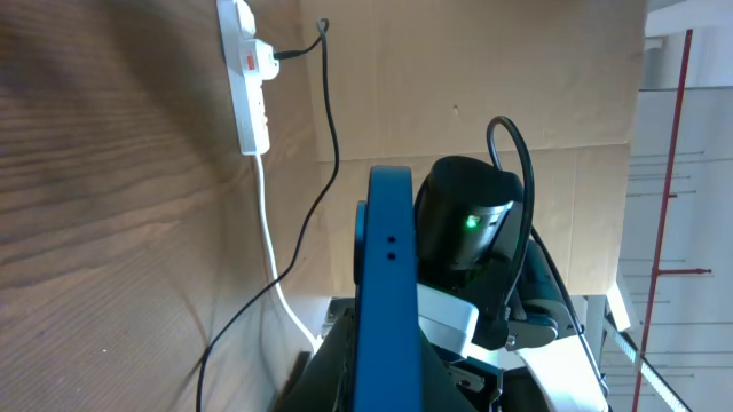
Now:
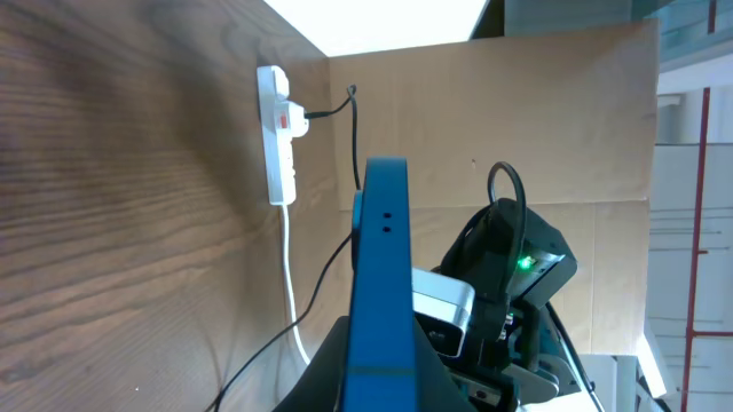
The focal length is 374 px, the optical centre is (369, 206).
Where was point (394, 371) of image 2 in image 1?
on the gripper
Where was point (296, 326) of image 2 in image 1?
[278, 283]
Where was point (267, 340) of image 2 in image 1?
[250, 297]
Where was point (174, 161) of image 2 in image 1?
[124, 104]
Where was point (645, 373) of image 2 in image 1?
[612, 310]
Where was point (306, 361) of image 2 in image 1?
[290, 313]
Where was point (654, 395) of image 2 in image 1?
[619, 329]
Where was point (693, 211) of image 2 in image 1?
[667, 154]
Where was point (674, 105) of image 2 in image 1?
[656, 49]
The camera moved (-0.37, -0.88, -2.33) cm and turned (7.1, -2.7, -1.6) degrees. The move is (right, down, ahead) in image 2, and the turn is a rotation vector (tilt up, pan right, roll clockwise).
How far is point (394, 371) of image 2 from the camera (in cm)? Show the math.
Match in image 1: it moves with the camera, so can't triangulate
Estimated depth ≈ 6.7 cm
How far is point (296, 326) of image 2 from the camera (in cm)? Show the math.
Match in image 1: (278, 283)
Lens distortion: small
Corrected for the turn = (278, 283) rotated by (-7.1, 2.7, 1.6) degrees = (291, 329)
Disparity in x = 291 - 296 = -5 px, too small to triangulate
Estimated depth ≈ 65.2 cm
